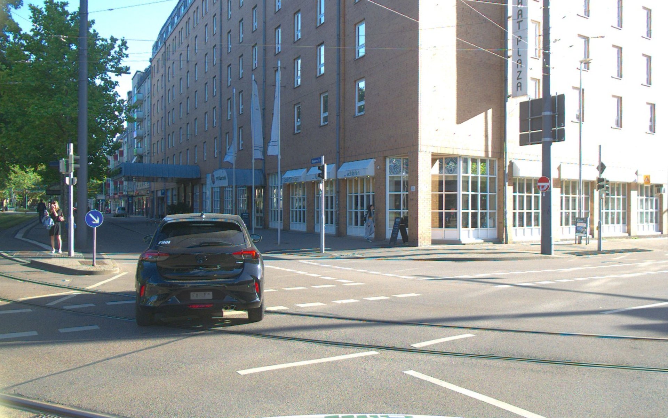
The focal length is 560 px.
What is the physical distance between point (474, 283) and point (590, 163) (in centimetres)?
2193

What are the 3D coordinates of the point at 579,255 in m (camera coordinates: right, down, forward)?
(9.38, 1.87, 21.98)

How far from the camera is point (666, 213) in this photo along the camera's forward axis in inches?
1410

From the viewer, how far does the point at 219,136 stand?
51.2 meters

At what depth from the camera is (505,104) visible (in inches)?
1055

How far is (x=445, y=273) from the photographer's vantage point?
1467 centimetres

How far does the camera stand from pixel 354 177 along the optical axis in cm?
2912

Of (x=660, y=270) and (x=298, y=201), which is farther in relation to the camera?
(x=298, y=201)

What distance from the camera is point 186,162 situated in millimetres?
63617

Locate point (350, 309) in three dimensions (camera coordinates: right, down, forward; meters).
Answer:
(0.18, 1.59, 9.07)

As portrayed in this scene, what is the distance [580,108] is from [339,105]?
1215 cm

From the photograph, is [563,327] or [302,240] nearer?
[563,327]

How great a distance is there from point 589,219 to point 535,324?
2219 cm

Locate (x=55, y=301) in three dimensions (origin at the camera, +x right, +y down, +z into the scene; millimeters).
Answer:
(-5214, 1680, 10298)

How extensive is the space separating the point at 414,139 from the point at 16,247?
16951 mm

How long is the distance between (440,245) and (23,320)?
1844cm

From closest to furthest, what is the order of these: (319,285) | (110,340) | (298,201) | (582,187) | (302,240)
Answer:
(110,340) → (319,285) → (302,240) → (582,187) → (298,201)

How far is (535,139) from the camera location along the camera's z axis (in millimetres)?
23420

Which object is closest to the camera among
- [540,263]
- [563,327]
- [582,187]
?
[563,327]

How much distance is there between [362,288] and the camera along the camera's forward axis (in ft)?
37.7

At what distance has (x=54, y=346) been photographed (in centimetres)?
660

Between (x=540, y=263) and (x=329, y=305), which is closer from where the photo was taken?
(x=329, y=305)

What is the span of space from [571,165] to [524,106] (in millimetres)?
7529
